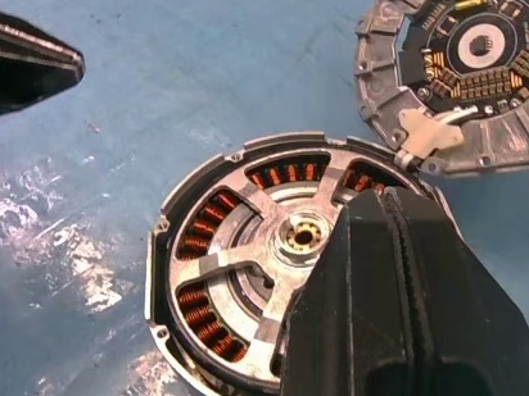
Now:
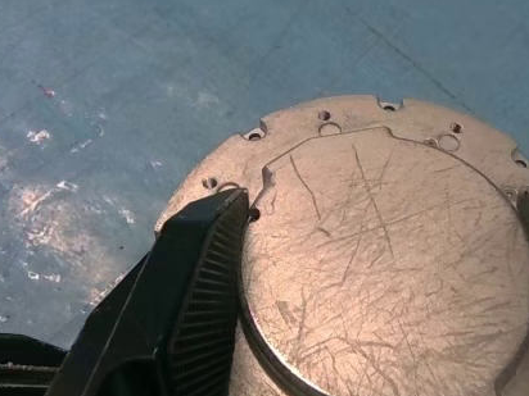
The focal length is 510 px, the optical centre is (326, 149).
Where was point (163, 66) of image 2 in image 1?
[182, 110]
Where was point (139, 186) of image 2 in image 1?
[157, 196]
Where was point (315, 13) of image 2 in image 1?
[303, 70]
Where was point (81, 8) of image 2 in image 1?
[124, 68]
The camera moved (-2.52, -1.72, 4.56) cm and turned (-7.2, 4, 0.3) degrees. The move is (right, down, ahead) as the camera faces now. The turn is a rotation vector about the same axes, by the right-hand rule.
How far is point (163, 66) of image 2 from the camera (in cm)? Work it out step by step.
In image 1: (182, 110)
Lens distortion: small
With the camera's turn undone = (182, 110) rotated by (7.2, -4, -0.3) degrees = (139, 44)
Shift in x = 139 - 163 = -24 px
Pixels from centre = 139 - 326 = -187 px
Depth = (focal length * move right - pixels from centre * move ahead) / shift = (510 * (-2.52) - (-187) * 4.56) / (-24) = (-1285.2 - (-852.72)) / (-24) = -432.48 / (-24) = 18.0 cm
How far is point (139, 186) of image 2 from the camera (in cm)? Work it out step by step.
In image 1: (157, 196)
Lens distortion: small
With the camera's turn undone = (157, 196) rotated by (7.2, -4, -0.3) degrees = (117, 133)
Shift in y = 133 - 186 = -53 px
Pixels from centre = 133 - 149 = -16 px
Depth = (focal length * move down - pixels from centre * move ahead) / shift = (510 * (-1.72) - (-16) * 4.56) / (-53) = (-877.2 - (-72.96)) / (-53) = -804.24 / (-53) = 15.2 cm
